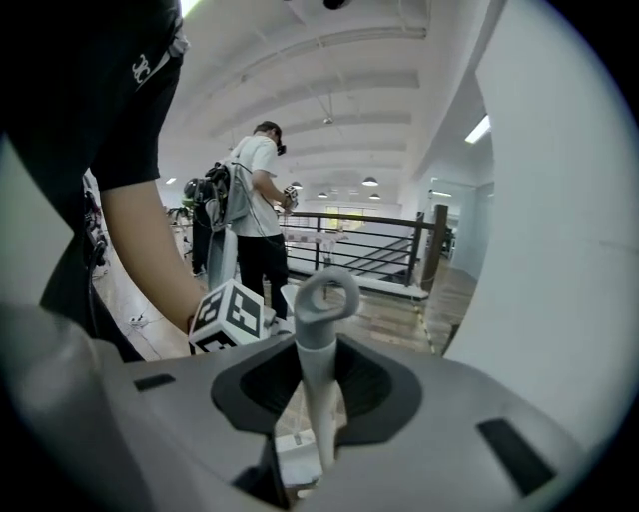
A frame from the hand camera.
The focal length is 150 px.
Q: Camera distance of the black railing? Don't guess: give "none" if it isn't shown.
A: 2.20 metres
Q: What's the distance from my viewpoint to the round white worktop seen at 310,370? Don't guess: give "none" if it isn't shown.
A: none
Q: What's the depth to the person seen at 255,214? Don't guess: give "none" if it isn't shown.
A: 0.81 metres
